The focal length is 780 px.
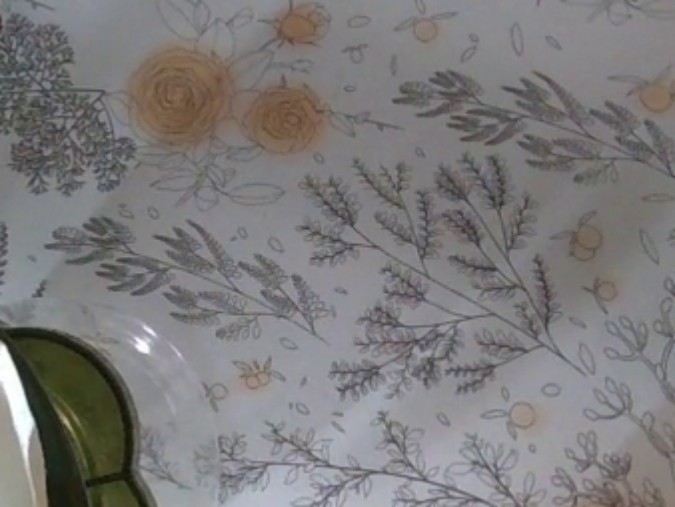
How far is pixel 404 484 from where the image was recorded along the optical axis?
281mm

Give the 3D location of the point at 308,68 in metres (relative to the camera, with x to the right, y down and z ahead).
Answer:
(-0.012, -0.071, 0.303)

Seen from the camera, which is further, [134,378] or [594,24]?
[594,24]

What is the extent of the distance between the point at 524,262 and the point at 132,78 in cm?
16.4

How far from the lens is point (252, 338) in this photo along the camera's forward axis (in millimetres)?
285

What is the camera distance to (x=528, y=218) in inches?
11.80

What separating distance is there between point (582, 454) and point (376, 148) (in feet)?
0.433

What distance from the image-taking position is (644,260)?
300 millimetres

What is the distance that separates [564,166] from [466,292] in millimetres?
60

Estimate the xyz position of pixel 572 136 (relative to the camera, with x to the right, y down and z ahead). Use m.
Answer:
(0.087, -0.044, 0.306)

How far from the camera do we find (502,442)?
28.6 cm

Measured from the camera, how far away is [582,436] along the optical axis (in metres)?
0.289

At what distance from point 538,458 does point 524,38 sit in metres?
0.157

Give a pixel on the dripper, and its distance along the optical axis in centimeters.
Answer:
(76, 478), 8.9 centimeters

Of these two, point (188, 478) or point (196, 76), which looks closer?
point (188, 478)

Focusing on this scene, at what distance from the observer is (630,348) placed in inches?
11.61

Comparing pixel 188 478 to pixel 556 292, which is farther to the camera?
pixel 556 292

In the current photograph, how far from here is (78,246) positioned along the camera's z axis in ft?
0.936
